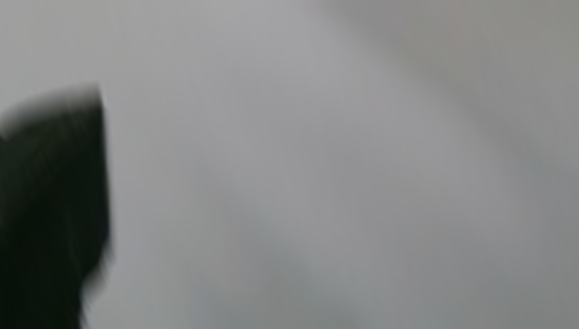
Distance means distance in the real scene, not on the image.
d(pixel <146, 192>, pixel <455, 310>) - 78 mm
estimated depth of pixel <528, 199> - 172 mm
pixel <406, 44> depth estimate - 201 mm
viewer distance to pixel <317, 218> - 173 mm
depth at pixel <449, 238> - 168 mm
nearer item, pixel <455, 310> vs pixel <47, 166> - pixel <47, 166>
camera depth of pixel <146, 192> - 180 mm
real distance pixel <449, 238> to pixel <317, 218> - 31 mm
